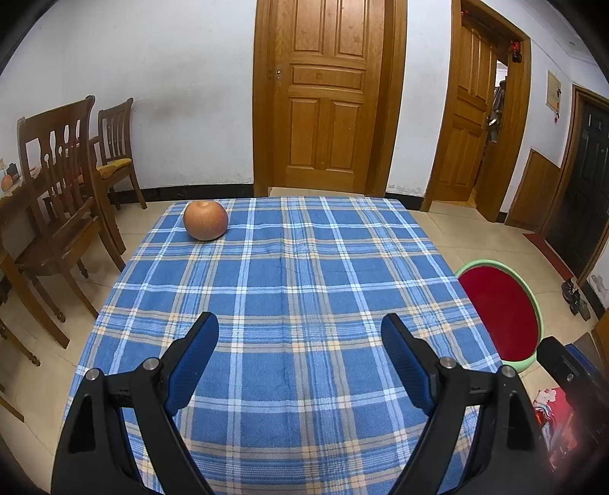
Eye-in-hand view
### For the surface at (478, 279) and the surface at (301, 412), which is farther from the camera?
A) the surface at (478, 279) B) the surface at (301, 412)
A

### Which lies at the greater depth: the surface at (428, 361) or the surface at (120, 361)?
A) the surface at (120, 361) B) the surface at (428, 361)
A

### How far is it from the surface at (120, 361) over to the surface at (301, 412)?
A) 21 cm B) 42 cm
A

